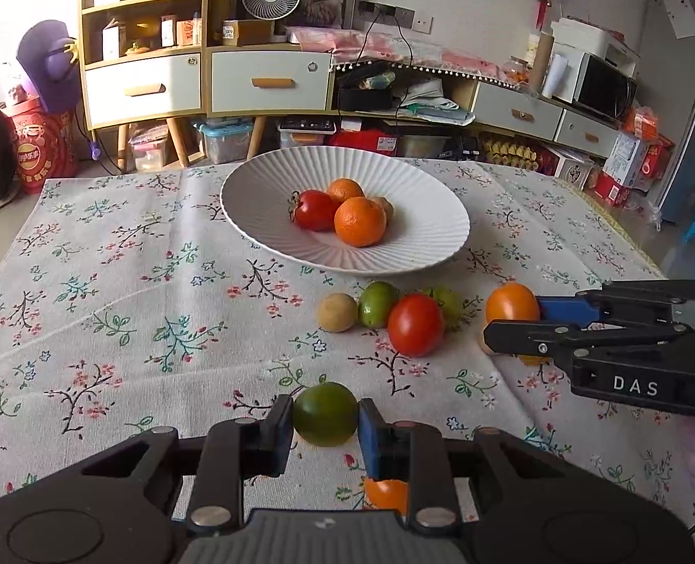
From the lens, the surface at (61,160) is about 99.9 centimetres away.
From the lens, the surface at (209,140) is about 116.2 centimetres away.
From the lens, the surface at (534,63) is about 126.3 centimetres away.
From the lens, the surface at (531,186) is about 52.8 centimetres away.
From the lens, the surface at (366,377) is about 23.1 centimetres away.
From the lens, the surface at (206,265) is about 28.3 centimetres away.
